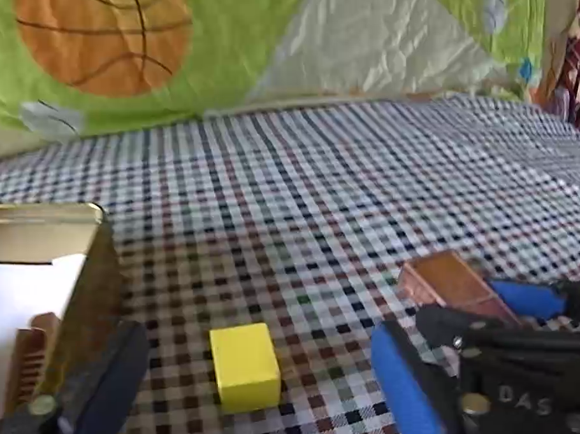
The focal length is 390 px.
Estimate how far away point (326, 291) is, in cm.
21.7
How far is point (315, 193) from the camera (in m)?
0.29
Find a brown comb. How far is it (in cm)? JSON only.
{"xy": [30, 352], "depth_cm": 15.4}
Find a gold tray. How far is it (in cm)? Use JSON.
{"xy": [91, 275], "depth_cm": 16.5}
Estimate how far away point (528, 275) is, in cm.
21.9
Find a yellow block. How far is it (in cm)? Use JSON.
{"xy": [245, 368], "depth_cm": 14.7}
